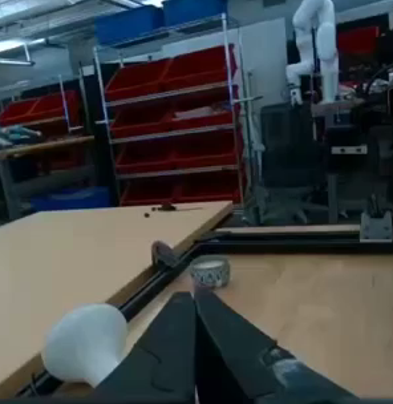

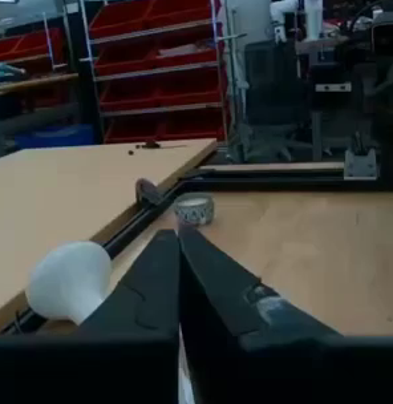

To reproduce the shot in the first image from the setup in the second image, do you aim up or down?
Up.
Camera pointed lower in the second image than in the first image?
Yes.
